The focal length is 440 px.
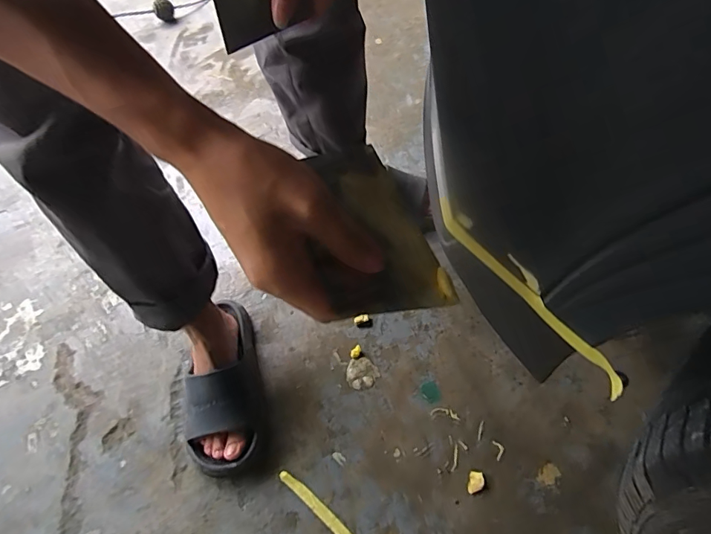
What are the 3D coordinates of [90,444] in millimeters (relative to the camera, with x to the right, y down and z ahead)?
(-396, 266, 745)

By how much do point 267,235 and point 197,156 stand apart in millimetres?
53

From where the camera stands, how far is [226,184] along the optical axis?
0.235 metres

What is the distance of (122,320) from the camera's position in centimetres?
86.2

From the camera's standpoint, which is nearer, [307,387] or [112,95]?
[112,95]

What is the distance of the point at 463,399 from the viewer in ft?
2.219

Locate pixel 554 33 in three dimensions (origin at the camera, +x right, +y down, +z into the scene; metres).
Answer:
(0.136, -0.159, 0.277)

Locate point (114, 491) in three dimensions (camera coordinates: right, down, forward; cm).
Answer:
(-33.5, 31.6, 69.6)

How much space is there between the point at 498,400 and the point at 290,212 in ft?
1.814

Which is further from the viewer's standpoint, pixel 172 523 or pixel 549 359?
pixel 172 523

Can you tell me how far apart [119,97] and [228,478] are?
591 millimetres

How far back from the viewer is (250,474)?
67.4 cm

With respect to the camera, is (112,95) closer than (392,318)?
Yes

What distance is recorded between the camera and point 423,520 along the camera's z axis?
0.607 meters

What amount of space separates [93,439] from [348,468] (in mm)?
401

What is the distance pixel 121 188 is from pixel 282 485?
442 millimetres

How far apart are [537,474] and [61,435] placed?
716 mm

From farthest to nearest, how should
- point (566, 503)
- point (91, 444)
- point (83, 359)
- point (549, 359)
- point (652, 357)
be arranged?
point (83, 359)
point (91, 444)
point (652, 357)
point (566, 503)
point (549, 359)

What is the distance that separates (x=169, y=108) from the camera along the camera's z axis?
231 millimetres

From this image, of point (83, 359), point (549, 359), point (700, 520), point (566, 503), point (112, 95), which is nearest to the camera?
point (112, 95)

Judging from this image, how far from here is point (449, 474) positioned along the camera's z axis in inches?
24.55

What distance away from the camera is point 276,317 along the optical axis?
2.664 feet

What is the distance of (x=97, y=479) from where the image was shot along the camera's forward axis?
2.330 feet
